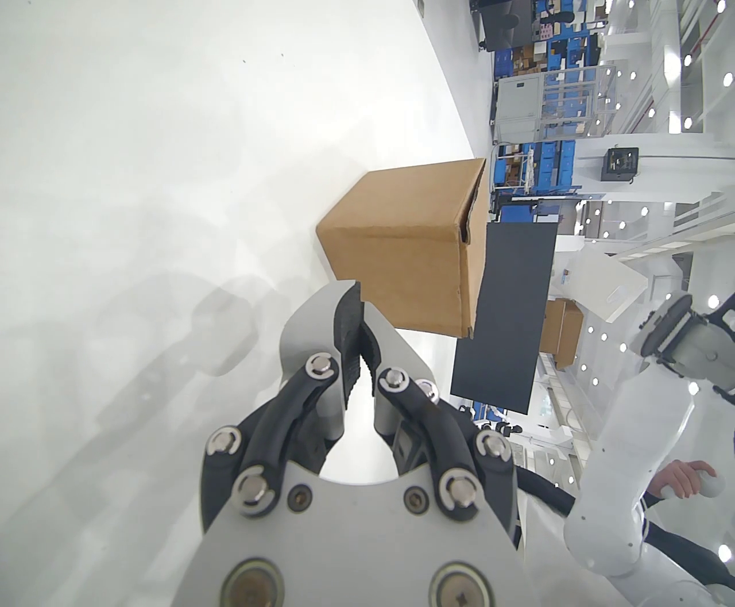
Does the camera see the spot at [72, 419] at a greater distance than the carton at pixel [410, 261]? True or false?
False

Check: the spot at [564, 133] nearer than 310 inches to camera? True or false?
True

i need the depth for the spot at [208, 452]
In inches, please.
Estimated at 2.7 inches.

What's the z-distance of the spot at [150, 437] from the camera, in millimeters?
I'd estimate 94 millimeters.

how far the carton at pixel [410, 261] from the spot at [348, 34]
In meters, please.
I'd say 0.152 meters.

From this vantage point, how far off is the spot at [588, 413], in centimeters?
Depth: 595.7 centimeters.

